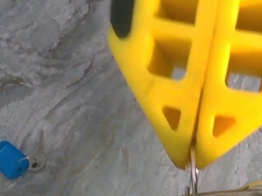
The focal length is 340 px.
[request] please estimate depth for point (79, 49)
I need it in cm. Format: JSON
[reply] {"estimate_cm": 39.7}
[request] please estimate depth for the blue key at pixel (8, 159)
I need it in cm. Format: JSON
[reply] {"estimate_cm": 30.9}
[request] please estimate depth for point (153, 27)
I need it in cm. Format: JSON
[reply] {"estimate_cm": 7.8}
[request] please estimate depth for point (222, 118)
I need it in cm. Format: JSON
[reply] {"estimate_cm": 8.0}
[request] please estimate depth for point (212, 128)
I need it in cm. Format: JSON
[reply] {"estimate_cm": 8.0}
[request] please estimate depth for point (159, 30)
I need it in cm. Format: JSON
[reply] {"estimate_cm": 7.8}
